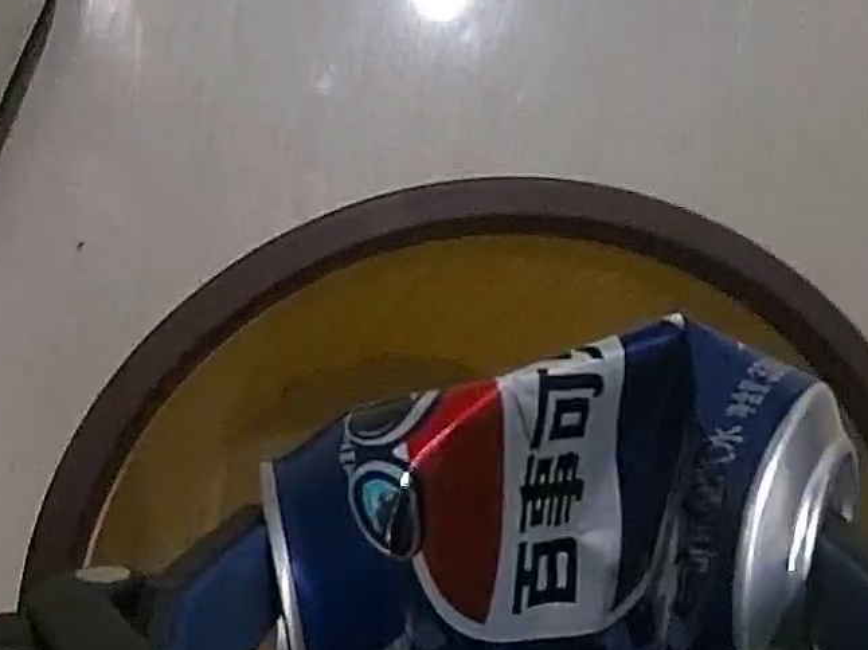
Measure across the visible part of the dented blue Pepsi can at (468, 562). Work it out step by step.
Physical size: about 7.0 cm
Opposite edges: (274, 567), (812, 554)
Apparent size = sqrt((812 - 274)^2 + (567 - 554)^2) = 538 px
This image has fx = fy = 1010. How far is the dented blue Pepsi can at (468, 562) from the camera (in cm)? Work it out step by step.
Distance = focal length * physical size / apparent size = 1010 * 7.0 / 538 = 13.1 cm
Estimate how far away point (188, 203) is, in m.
0.467
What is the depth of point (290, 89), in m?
0.487
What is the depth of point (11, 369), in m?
0.436
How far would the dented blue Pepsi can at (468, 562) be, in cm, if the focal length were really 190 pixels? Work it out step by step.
Distance = focal length * physical size / apparent size = 190 * 7.0 / 538 = 2.5 cm
